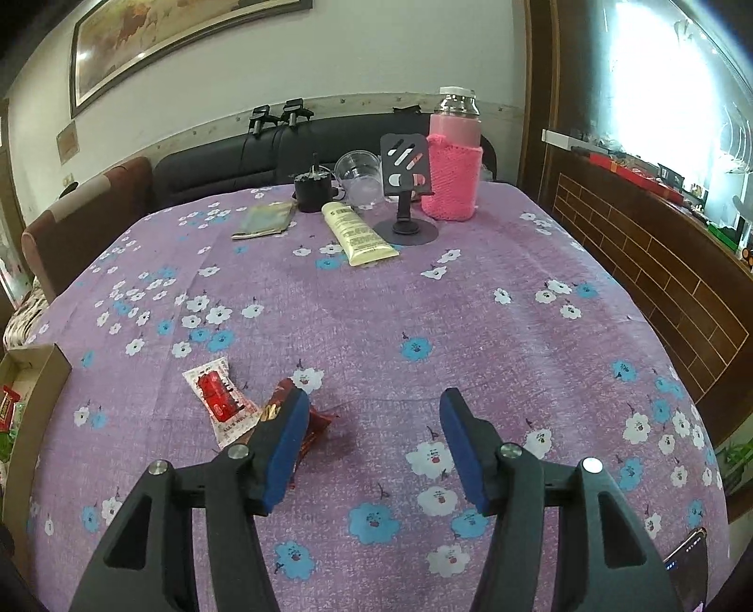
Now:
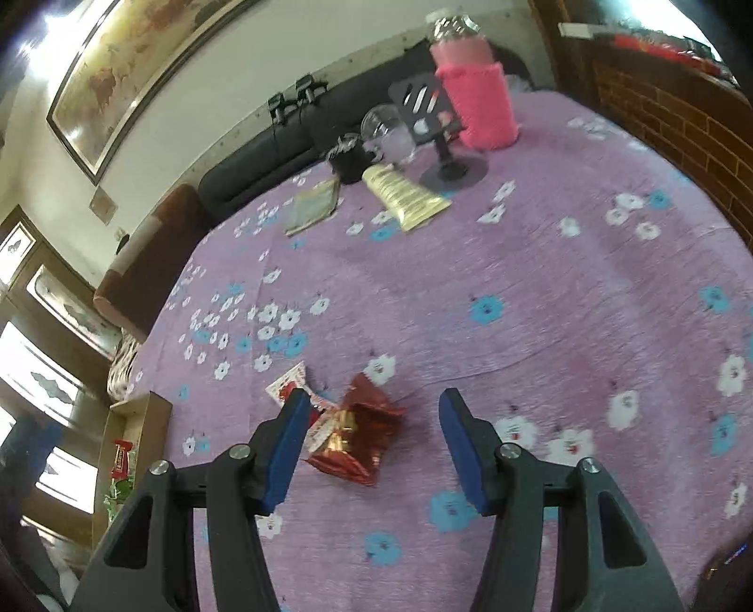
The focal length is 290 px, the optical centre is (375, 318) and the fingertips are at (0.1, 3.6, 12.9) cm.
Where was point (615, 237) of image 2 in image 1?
[542, 312]
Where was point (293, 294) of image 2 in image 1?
[228, 293]
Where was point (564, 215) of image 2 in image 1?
[499, 286]
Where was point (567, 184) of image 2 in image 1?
[507, 263]
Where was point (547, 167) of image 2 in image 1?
[492, 246]
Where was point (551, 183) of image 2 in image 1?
[493, 259]
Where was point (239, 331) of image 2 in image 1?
[163, 313]
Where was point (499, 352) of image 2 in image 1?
[424, 386]
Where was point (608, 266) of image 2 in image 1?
[531, 333]
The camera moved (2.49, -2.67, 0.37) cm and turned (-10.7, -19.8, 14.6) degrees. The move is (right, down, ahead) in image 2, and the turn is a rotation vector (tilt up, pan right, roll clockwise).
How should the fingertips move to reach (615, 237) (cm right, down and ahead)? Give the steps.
Same point in image 1: (542, 312)
Lens distortion: too large to triangulate
Depth by eye ≈ 14.7 cm
Right of the camera ≈ 17.1 cm
Down from the camera ≈ -5.8 cm
From the fingertips = (right, down, depth) - fingertips = (17.1, -5.8, 14.7) - (0.1, 3.6, 12.9) = (17.0, -9.4, 1.8) cm
Between the fingers? no
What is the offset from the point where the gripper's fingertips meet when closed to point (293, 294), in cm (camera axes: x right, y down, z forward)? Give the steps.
Same point in image 1: (228, 293)
Lens distortion: too large to triangulate
Depth by eye ≈ 29.1 cm
Right of the camera ≈ -8.4 cm
Down from the camera ≈ -2.4 cm
From the fingertips = (right, down, depth) - fingertips = (-8.4, -2.4, 29.1) - (0.1, 3.6, 12.9) = (-8.5, -6.0, 16.2) cm
Between the fingers? no
